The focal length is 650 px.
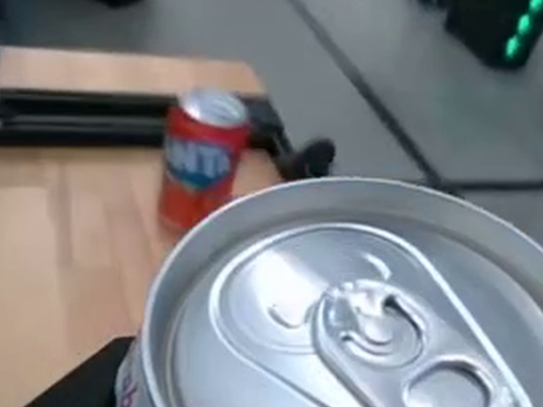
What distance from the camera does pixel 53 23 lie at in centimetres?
256.9

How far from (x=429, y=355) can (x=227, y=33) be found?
293.6cm

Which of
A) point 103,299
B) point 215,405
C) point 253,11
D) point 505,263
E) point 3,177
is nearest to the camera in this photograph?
point 215,405

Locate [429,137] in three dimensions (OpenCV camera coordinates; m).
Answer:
(0.629, -0.258, 2.635)

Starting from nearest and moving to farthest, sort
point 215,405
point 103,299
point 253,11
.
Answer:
point 215,405 < point 103,299 < point 253,11

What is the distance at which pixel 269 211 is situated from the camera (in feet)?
0.31

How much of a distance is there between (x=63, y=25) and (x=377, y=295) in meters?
2.71

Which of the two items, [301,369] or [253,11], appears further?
[253,11]

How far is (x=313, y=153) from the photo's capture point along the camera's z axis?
0.69 metres

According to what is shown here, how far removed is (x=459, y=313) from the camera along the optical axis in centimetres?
8.6

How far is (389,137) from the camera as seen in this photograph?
2559 millimetres

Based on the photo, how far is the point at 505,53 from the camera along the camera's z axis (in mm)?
3343

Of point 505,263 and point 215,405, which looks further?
point 505,263

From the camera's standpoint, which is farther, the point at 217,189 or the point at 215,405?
the point at 217,189

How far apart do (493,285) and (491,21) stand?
3.61 metres

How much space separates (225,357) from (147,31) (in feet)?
9.18

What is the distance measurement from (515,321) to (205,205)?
483 millimetres

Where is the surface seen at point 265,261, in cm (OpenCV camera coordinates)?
(-0.1, 0.8, 8.9)

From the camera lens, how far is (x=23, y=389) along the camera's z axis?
0.43m

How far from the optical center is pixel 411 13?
3.65m

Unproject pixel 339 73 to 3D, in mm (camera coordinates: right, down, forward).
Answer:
(292, -553, 2874)

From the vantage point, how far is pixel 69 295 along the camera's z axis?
502 mm
